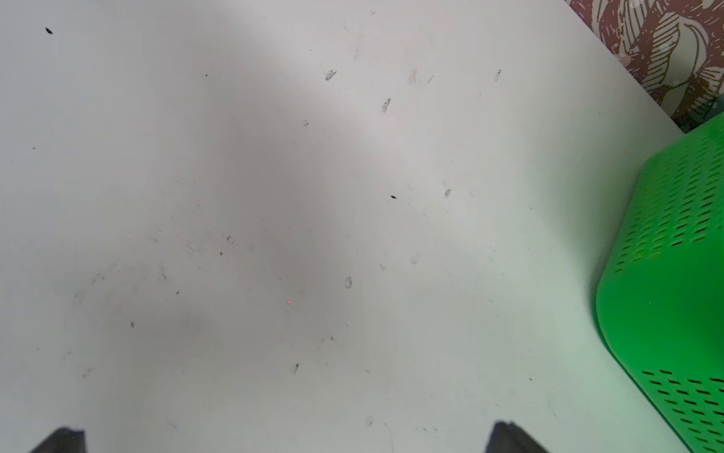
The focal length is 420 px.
Prompt: Please tell me the depth of the spot at pixel (429, 188) as seen from the camera. Report lengths in millimeters. Roughly is fine. Say it as you would aloud.
Response: Two hundred sixty-six millimetres.

Prompt: Which one is less deep in the scene, the spot at pixel (592, 70) or the spot at pixel (624, 414)?
Response: The spot at pixel (624, 414).

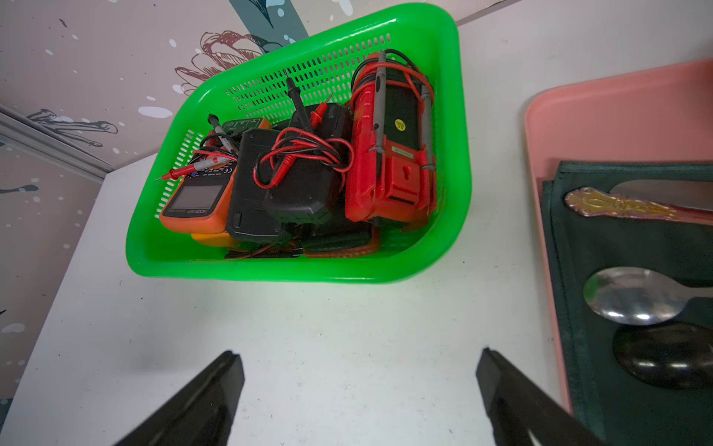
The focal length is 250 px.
Prompt: Please tell me the depth of the spot at pixel (532, 196) as seen from the camera. Report lengths in millimeters. Roughly is fine. Say it as you would aloud.
Response: Two hundred forty millimetres.

Prompt: Which one is less deep in the scene, the spot at pixel (94, 325) or the spot at pixel (508, 216)?
Response: The spot at pixel (508, 216).

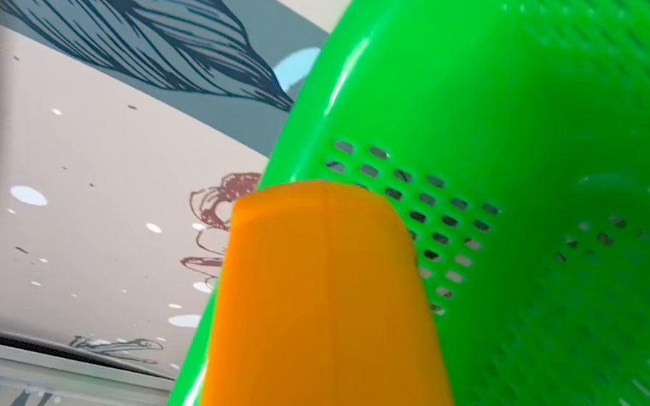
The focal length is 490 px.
Prompt: Please tell me the depth of the spot at pixel (151, 57) as seen from the camera. Report lengths in millimeters. Roughly is fine. Say it as you would aloud.
Response: Two hundred seventeen millimetres.

Prompt: Which one is less deep in the scene, the spot at pixel (616, 295) or the spot at pixel (169, 202)?
Response: The spot at pixel (616, 295).

